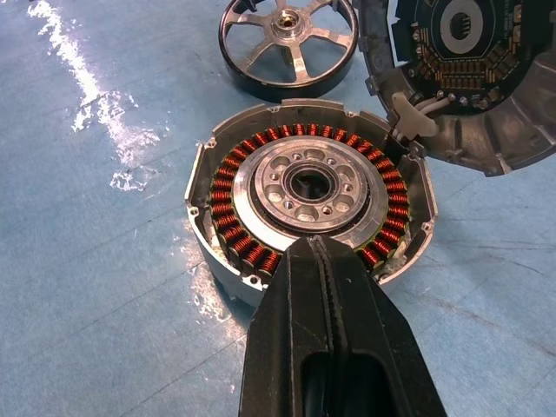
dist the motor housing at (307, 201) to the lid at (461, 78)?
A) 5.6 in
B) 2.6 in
B) 2.6 in
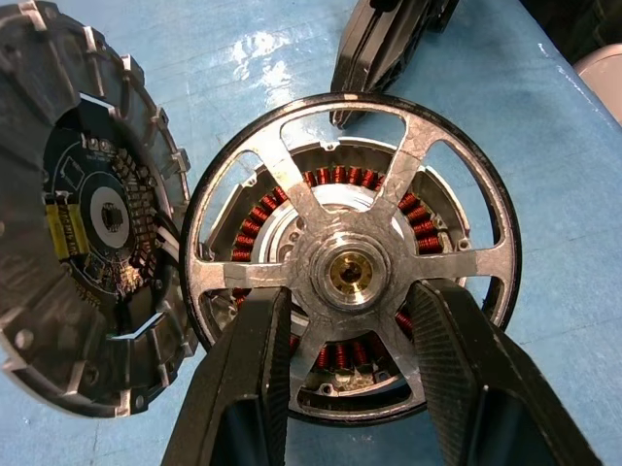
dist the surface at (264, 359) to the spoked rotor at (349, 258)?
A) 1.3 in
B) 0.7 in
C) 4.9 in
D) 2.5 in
A) 1.3 in
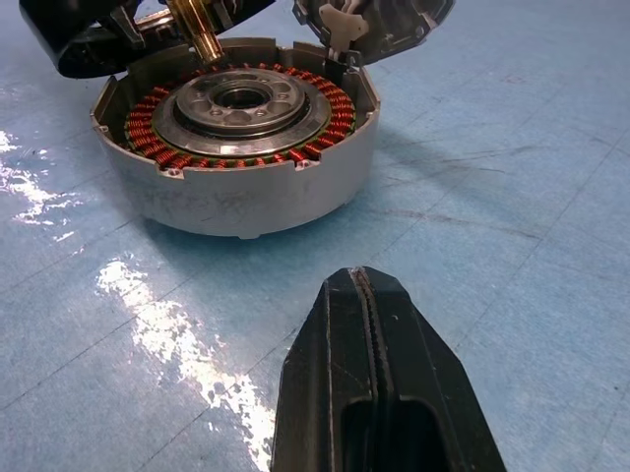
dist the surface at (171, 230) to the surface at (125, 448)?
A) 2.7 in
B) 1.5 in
A) 2.7 in
